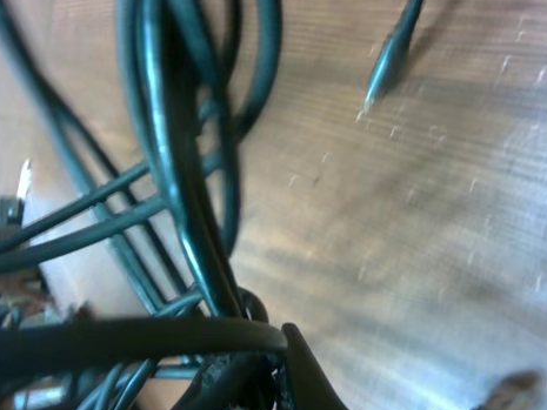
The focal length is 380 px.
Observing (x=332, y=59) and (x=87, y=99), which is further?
(x=87, y=99)

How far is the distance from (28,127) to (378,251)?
0.744 m

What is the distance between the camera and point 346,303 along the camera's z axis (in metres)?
0.179

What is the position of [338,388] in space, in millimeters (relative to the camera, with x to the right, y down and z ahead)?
(31, 86, 179)

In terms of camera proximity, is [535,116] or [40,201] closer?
[535,116]

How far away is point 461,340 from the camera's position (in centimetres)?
14.1

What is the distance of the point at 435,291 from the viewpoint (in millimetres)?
149

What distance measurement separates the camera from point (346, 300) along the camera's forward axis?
17.9cm

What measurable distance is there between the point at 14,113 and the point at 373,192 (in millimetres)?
732

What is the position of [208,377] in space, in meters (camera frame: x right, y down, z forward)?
(-0.011, 0.030, 0.066)

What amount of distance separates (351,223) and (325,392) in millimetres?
123

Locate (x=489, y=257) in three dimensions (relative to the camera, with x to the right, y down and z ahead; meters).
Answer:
(0.077, 0.019, 0.136)

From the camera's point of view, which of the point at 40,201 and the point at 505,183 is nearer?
the point at 505,183

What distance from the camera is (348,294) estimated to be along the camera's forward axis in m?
0.178

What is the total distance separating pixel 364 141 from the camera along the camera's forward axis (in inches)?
6.95

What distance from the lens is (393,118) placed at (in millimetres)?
166

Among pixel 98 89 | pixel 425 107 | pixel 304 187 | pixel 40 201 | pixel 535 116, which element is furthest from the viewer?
pixel 40 201

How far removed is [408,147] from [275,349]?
0.378ft

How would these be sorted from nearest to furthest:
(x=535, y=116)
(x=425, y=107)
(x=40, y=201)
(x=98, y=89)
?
1. (x=535, y=116)
2. (x=425, y=107)
3. (x=98, y=89)
4. (x=40, y=201)

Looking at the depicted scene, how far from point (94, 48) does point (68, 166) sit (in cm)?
16.1

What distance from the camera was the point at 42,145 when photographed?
0.632 m

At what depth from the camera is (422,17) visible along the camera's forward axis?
0.159m

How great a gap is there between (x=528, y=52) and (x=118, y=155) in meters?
0.361
